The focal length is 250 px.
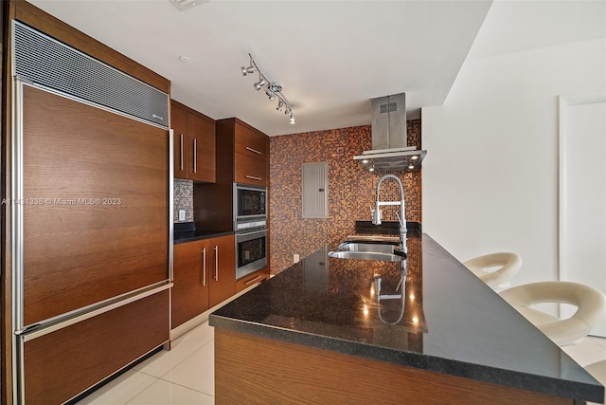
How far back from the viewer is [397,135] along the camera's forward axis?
238 centimetres

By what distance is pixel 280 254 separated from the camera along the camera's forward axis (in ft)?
12.2

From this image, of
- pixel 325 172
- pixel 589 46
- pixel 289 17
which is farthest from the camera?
pixel 325 172

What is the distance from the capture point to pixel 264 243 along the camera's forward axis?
362 cm

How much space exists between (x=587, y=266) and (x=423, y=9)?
2597mm

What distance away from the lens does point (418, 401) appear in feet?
1.74

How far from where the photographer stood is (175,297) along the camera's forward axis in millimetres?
2117

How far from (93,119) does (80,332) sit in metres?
1.23

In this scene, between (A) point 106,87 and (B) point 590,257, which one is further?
(B) point 590,257

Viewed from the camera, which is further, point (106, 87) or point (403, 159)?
point (403, 159)

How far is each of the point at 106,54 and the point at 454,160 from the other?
2.97m

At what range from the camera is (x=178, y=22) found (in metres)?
1.36

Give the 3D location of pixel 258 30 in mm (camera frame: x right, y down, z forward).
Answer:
(-262, -997, 1435)

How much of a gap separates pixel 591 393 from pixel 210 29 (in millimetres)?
1935

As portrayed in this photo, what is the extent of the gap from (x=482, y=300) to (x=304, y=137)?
316 cm

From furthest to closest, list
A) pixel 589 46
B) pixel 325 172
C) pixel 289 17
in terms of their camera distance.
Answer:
pixel 325 172
pixel 589 46
pixel 289 17

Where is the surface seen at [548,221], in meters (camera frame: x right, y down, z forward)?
(2.22, 0.17, 2.22)

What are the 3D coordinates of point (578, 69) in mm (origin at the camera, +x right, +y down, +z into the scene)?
(2404, -1158, 2154)

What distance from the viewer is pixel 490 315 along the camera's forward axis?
0.66 metres

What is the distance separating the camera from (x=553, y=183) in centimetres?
221

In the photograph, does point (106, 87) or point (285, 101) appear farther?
point (285, 101)

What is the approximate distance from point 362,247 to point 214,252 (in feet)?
4.99

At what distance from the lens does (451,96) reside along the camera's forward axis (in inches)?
98.0
